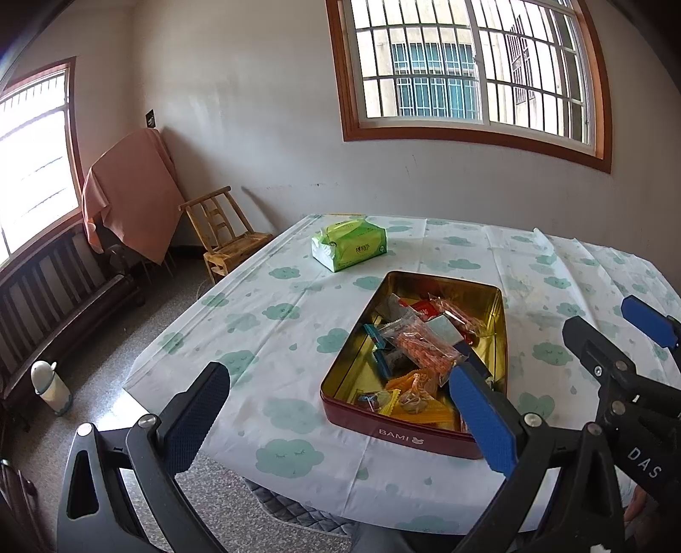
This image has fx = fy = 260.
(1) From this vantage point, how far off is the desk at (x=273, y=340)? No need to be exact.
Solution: About 37cm
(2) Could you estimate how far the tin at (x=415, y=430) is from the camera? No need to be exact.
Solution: About 19cm
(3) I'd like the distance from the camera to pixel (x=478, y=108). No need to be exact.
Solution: About 103cm
